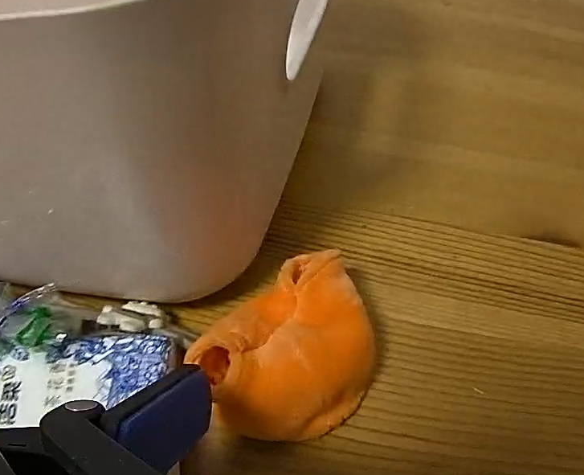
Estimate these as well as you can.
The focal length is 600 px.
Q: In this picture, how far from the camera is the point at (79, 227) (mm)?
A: about 170 mm
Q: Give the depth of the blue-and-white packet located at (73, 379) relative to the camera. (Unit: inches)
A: about 6.5 in
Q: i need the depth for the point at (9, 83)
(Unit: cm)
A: about 12.7 cm
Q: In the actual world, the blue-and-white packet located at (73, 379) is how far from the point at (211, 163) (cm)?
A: about 7.5 cm
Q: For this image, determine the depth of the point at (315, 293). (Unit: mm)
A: about 180 mm
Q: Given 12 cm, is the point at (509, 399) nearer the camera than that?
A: no
